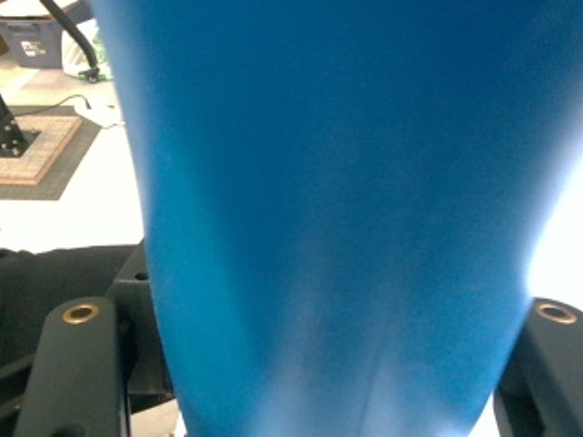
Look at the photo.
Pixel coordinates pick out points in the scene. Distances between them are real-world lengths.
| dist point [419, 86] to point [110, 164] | 1577 millimeters |
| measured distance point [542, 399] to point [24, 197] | 1570 millimeters |
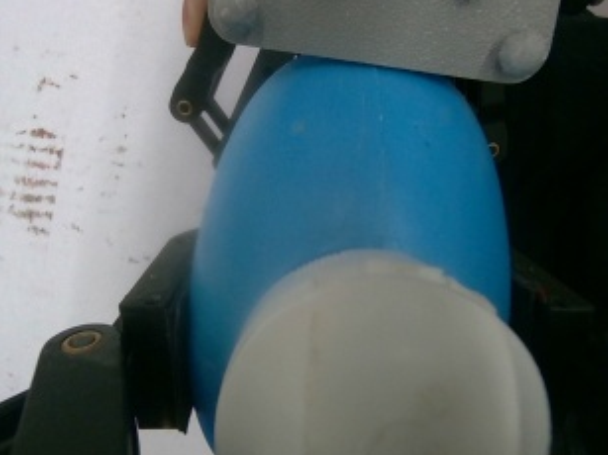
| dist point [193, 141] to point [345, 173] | 237 millimeters |
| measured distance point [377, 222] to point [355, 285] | 15 millimeters |
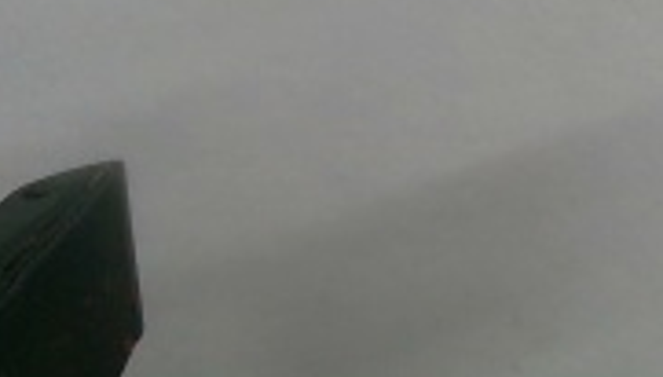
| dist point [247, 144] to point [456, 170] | 37 millimeters |
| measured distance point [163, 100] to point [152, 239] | 23 millimeters |
